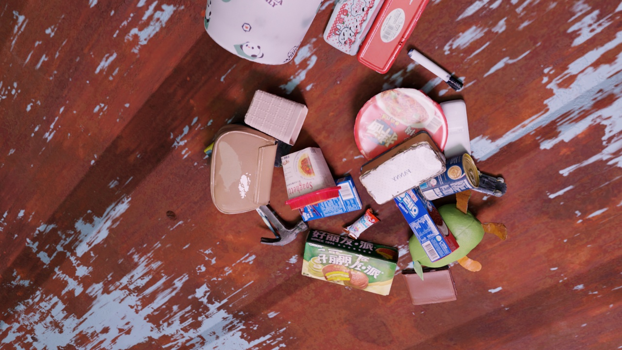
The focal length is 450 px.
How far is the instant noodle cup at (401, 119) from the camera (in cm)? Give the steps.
Opposite edges: (354, 125), (447, 124)
Actual size: about 19.8 cm
Apparent size = sqrt((447 - 354)^2 + (125 - 124)^2) = 93 px
Distance from the camera = focal length * actual size / apparent size = 450 * 19.8 / 93 = 95.8 cm
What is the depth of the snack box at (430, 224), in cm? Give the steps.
Opposite edges: (407, 190), (446, 255)
Actual size: about 16.8 cm
Apparent size = sqrt((446 - 407)^2 + (255 - 190)^2) = 76 px
Distance from the camera = focal length * actual size / apparent size = 450 * 16.8 / 76 = 99.5 cm
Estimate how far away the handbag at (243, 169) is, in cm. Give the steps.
Opposite edges: (237, 124), (237, 213)
Actual size: about 20.7 cm
Apparent size = 213 - 124 = 89 px
Distance from the camera = focal length * actual size / apparent size = 450 * 20.7 / 89 = 104.7 cm
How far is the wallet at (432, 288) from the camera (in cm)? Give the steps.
Opposite edges: (406, 285), (454, 285)
Actual size: about 12.7 cm
Apparent size = 454 - 406 = 48 px
Distance from the camera = focal length * actual size / apparent size = 450 * 12.7 / 48 = 119.1 cm
